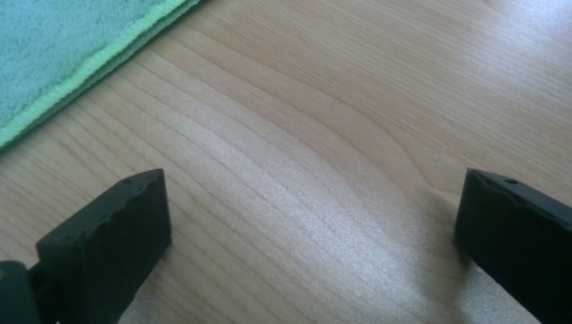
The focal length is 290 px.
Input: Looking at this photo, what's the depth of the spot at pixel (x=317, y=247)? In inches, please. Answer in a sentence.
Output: The estimated depth of the spot at pixel (x=317, y=247) from the camera is 3.7 in.
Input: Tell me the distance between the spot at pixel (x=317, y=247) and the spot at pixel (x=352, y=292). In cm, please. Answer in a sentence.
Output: The actual distance between the spot at pixel (x=317, y=247) and the spot at pixel (x=352, y=292) is close to 1.7 cm.
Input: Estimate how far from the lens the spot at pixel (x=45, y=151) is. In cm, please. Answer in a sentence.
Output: The camera sees the spot at pixel (x=45, y=151) at a depth of 11.0 cm.
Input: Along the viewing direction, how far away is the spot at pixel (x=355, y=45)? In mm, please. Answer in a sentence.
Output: From the viewpoint of this photo, the spot at pixel (x=355, y=45) is 134 mm away.
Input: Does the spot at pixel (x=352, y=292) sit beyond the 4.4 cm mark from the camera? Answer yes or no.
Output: yes
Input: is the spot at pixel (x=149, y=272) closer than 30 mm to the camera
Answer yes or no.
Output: no
